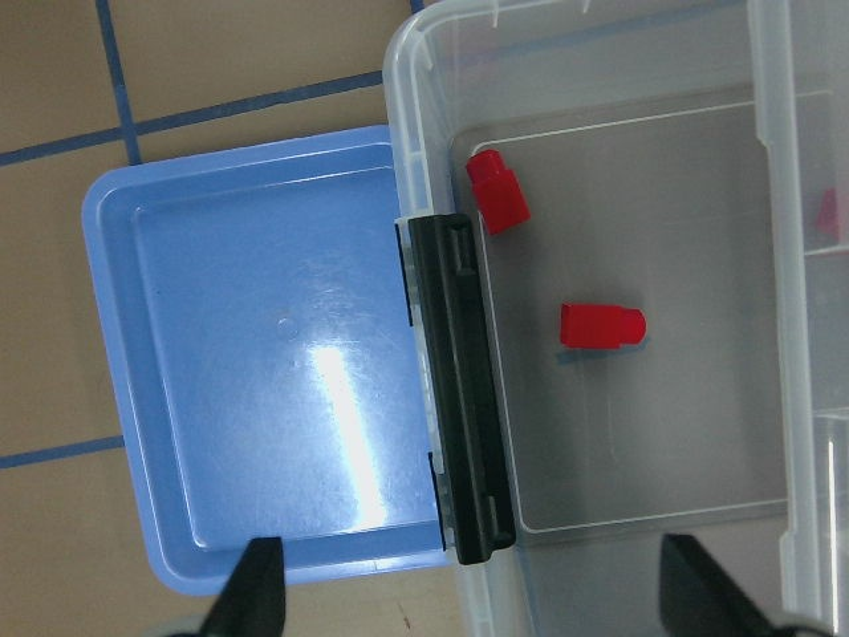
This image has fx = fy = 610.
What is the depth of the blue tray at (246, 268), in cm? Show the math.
True size ≈ 33.3 cm
Edge pixels: (232, 150), (289, 581)
Apparent size = √((289 − 232)² + (581 − 150)²) = 435 px
Depth = focal length × true size ÷ apparent size = 610 × 33.3 ÷ 435 = 46.7 cm
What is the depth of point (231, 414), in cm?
49.4
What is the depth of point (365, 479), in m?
0.494
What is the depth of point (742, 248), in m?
0.462
